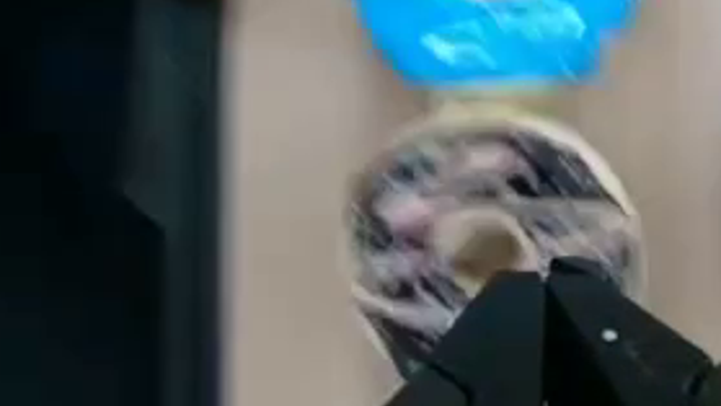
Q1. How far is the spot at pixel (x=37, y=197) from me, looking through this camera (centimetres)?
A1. The spot at pixel (x=37, y=197) has a depth from the camera of 27.7 centimeters.

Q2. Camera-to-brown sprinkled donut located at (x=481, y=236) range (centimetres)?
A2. The photo places the brown sprinkled donut located at (x=481, y=236) at a depth of 21.9 centimeters.

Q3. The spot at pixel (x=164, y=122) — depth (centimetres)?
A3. Judging by eye, the spot at pixel (x=164, y=122) is 26.7 centimeters from the camera.

